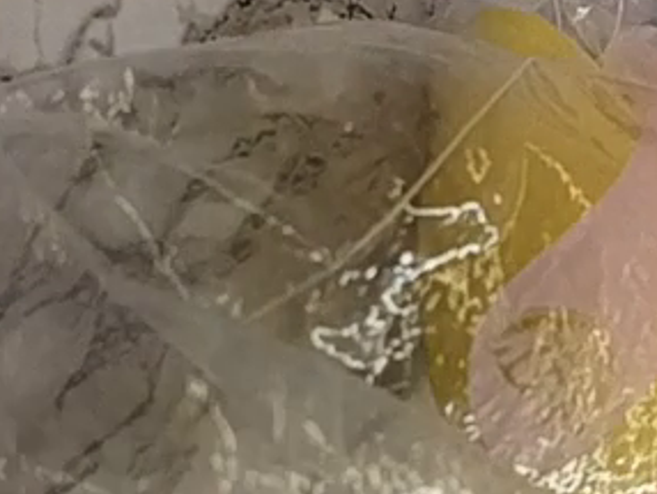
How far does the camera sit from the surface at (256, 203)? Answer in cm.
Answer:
around 11.6 centimetres
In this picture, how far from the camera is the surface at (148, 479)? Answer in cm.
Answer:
around 9.3 centimetres
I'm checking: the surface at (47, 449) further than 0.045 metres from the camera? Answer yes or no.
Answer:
yes
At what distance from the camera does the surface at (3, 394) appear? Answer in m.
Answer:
around 0.076 metres
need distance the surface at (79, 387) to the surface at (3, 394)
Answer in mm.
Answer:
around 10 millimetres
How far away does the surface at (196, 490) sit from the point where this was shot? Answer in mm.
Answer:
around 100 millimetres
